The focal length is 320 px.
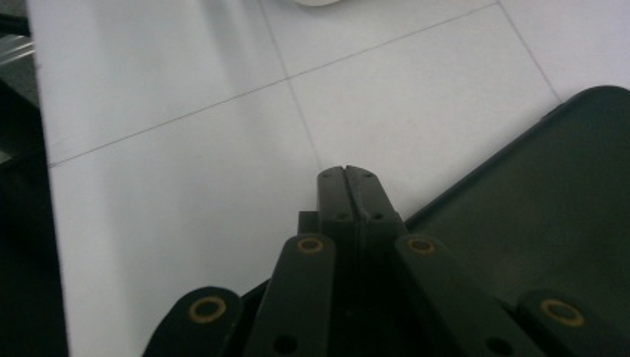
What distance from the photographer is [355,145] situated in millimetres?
124

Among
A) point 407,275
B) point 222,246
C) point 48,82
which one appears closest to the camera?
point 407,275

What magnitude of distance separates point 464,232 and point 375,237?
0.04 metres

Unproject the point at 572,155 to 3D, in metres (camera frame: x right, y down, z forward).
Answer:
(0.084, -0.008, 0.104)

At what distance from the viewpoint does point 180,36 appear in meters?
0.14

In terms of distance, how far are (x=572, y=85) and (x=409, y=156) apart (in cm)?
6.8

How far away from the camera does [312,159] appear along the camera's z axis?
0.12 metres

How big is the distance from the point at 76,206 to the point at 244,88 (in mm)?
83

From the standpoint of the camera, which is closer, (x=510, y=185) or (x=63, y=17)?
(x=510, y=185)

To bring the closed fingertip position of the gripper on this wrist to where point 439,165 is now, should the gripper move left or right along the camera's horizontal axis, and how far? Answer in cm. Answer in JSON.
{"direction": "right", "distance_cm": 3.7}

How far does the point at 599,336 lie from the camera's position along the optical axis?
5.0 cm

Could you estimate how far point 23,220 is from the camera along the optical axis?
16.1cm

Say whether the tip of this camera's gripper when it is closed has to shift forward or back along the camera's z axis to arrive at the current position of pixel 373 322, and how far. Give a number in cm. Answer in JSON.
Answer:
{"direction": "back", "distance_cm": 3.3}

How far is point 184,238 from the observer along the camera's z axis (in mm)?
122

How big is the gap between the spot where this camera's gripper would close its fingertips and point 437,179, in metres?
0.04

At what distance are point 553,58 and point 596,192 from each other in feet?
0.18

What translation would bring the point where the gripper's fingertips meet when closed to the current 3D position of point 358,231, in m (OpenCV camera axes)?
(0.002, 0.004, -0.037)

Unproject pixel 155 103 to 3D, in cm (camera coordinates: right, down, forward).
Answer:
(-6.7, -3.2, 13.6)

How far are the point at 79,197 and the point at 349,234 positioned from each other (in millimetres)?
117

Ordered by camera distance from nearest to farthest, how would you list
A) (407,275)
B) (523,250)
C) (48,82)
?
(407,275) < (523,250) < (48,82)

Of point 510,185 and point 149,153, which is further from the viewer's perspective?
point 149,153

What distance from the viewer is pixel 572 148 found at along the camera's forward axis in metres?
0.10

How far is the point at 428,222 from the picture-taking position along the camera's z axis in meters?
0.10

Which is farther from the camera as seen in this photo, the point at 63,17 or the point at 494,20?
the point at 63,17

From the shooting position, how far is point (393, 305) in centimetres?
7.3

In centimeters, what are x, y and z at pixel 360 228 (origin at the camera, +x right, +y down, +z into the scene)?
(1.1, 1.1, 7.6)

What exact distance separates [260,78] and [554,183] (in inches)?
4.45
